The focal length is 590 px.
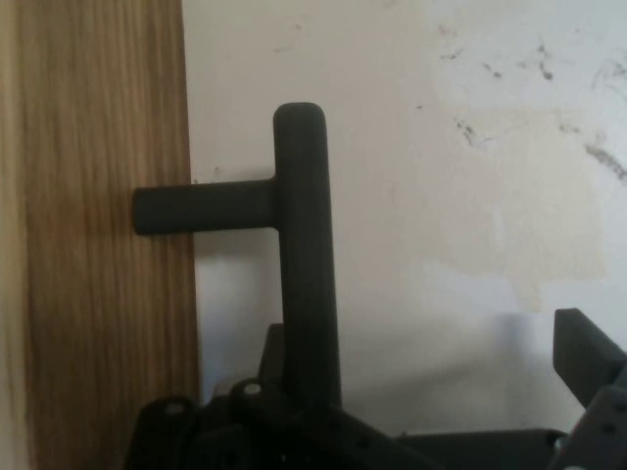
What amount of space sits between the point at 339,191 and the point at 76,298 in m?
0.113

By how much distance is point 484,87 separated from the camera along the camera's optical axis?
0.223m

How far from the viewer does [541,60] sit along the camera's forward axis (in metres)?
0.221

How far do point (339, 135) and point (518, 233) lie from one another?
76 millimetres

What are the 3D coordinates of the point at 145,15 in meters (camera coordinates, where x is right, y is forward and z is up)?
(-0.056, 0.200, 0.073)

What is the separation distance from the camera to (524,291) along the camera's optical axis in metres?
0.219

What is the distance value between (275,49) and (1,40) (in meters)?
0.127

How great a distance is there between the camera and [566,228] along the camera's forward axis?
0.715ft

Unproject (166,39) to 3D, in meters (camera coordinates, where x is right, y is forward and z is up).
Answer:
(-0.054, 0.218, 0.071)

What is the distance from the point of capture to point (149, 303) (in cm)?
18.6

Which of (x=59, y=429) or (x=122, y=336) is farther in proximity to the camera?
(x=122, y=336)

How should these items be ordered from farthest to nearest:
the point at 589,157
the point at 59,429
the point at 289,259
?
the point at 589,157 → the point at 289,259 → the point at 59,429

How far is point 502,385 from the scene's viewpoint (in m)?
0.219

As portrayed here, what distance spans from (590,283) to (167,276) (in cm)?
15.1

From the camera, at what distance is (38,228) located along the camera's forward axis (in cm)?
12.9

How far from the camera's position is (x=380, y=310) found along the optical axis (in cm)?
22.5

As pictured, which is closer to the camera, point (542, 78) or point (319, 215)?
point (319, 215)

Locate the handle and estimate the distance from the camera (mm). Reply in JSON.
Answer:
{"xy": [305, 245], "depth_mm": 159}
